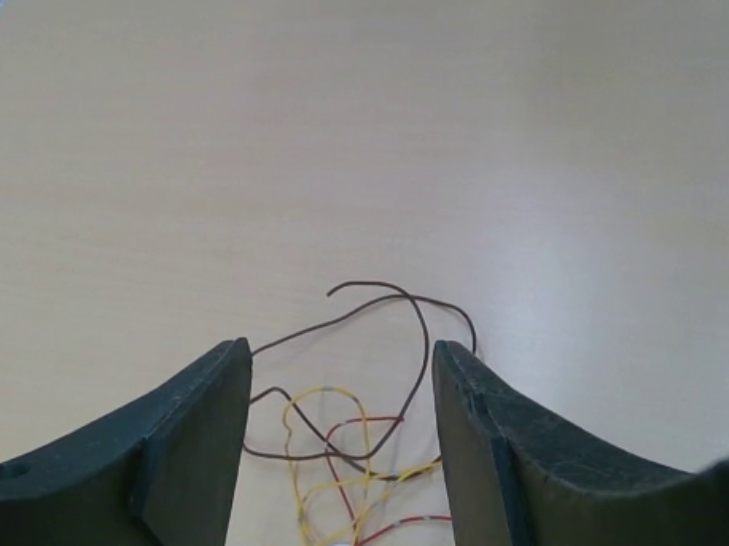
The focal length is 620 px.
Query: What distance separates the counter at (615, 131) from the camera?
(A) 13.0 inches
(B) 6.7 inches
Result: A
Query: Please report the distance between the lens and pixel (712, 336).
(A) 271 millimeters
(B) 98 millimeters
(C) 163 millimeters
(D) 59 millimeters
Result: A
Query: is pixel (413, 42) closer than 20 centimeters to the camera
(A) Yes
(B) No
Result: B
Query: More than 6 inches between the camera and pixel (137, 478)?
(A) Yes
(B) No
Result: B
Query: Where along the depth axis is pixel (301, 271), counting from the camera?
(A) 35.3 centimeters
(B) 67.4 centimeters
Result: A
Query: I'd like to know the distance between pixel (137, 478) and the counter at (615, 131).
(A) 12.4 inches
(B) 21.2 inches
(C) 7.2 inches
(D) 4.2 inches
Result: A
